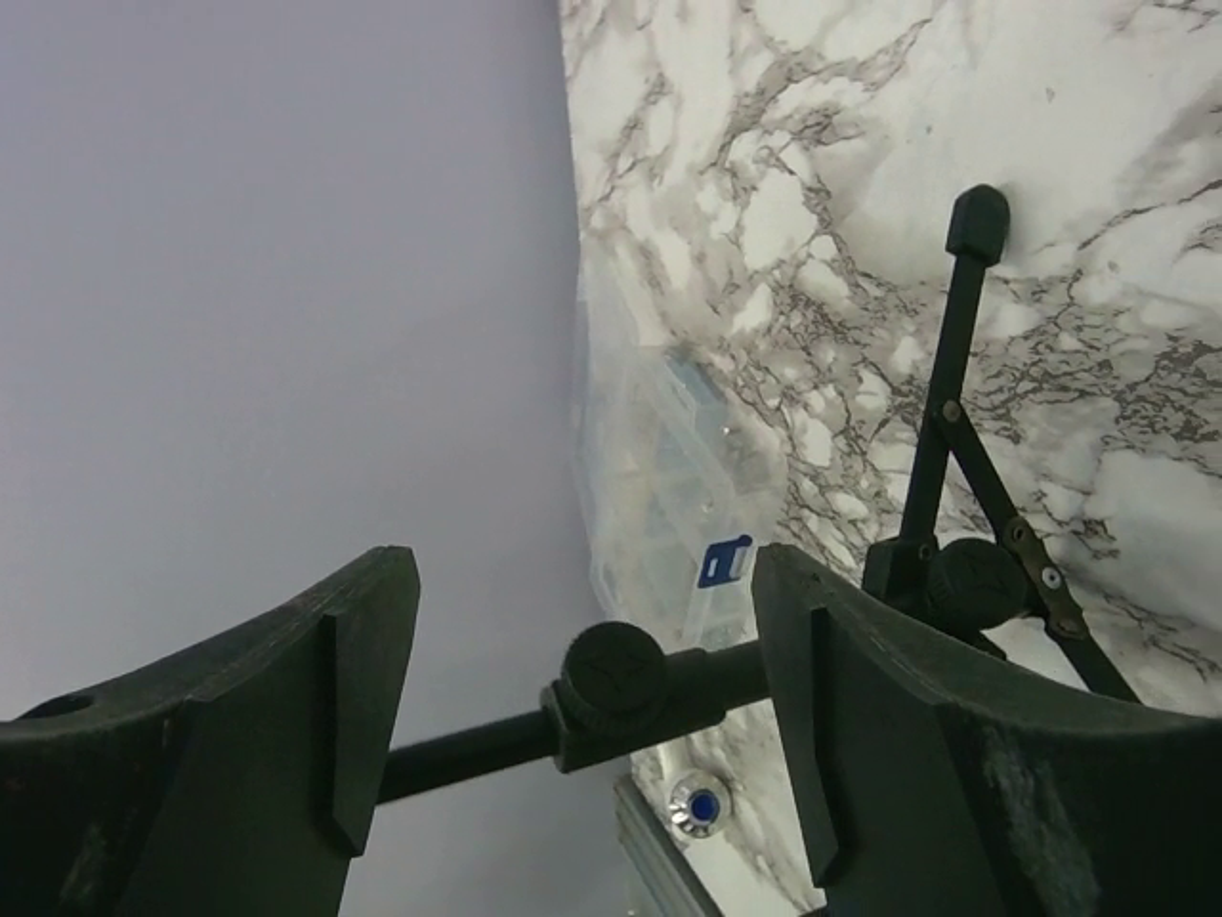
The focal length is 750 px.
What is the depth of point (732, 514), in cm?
34.1
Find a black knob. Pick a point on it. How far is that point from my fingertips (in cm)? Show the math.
Where the fingertips would meet: at (585, 562), depth: about 14.9 cm
Black knob: at (978, 583), depth: about 17.9 cm
Ahead = object depth - fingertip depth = 17.9 - 14.9 = 3.0 cm
Right of the fingertips: about 9.3 cm
Down from the fingertips: about 0.9 cm
Distance = sqrt(ahead^2 + right^2 + down^2) = sqrt(3.0^2 + 9.3^2 + 0.9^2) = 9.8 cm
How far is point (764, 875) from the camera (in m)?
0.445
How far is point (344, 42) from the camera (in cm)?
53.6
